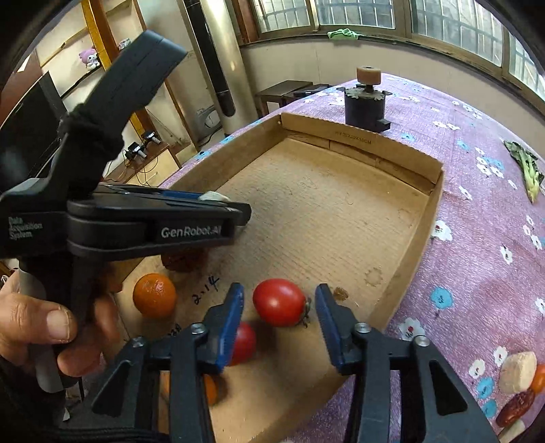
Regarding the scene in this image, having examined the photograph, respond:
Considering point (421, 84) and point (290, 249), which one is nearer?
point (290, 249)

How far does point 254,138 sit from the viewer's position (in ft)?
0.75

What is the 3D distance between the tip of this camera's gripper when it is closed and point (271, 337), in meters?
0.03

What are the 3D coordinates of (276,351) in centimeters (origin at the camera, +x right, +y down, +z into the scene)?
(-0.1, 7.5, 12.0)

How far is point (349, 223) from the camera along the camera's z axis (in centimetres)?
16.5

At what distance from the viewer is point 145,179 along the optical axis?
1333 millimetres

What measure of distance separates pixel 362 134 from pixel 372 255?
12.3 cm

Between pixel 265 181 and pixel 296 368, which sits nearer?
pixel 296 368

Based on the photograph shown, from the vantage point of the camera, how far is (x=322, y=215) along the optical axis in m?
0.17

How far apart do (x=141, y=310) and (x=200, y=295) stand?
0.05 m

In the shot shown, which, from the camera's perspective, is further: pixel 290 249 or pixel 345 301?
pixel 290 249

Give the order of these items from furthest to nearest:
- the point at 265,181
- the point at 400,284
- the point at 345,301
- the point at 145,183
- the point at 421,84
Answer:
the point at 145,183
the point at 421,84
the point at 265,181
the point at 345,301
the point at 400,284

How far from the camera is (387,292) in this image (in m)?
0.12

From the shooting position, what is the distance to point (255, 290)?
12.3cm

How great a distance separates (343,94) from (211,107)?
73.97 inches

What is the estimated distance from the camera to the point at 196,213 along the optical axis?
0.09 m

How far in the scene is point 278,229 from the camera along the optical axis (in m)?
0.17

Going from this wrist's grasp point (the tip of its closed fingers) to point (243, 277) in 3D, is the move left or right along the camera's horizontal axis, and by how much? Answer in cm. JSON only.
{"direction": "left", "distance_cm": 2.7}

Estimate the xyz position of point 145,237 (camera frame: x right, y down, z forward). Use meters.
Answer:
(-0.050, 0.001, 0.068)

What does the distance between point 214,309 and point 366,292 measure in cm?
10.0

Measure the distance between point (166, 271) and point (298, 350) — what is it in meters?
0.13

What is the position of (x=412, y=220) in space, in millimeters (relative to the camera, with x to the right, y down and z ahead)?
(117, -12, 155)

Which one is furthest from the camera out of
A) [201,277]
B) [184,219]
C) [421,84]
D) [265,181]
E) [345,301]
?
[421,84]

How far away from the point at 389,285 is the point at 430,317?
0.136ft

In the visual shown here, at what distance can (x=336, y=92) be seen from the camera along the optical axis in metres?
0.33

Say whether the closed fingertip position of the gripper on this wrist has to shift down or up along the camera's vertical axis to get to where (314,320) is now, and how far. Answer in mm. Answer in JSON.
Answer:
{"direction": "down", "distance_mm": 20}

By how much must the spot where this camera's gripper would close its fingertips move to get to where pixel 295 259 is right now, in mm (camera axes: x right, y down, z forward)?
(12, -18, 27)
